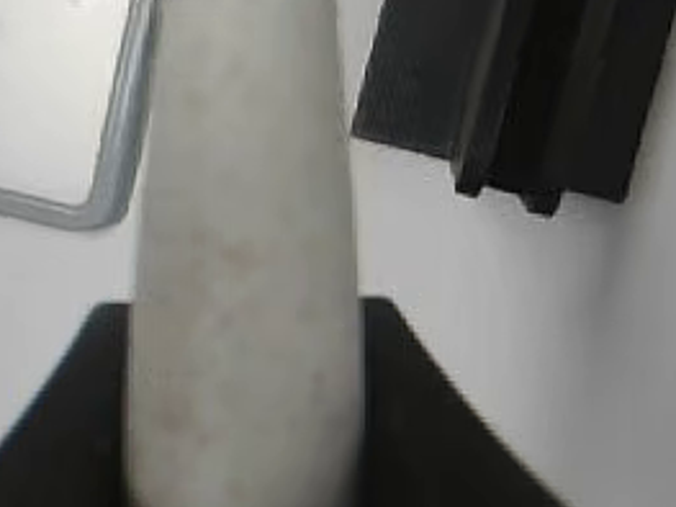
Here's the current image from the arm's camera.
### Under 0.17 meters from the camera, the spot at pixel 672,189? (Y/N)
N

### Of the spot at pixel 47,19 and the spot at pixel 458,459, which lies nearer to the camera?
the spot at pixel 458,459

### The spot at pixel 242,482 is how far from the camera, in meters?
about 0.091 meters

### Along the optical axis, what's the offset from the spot at pixel 381,490 to the spot at pixel 610,485, in meters?
about 0.294 meters

### So how far away from us is the spot at pixel 37,101 in this picture, in meters?
about 0.384 meters

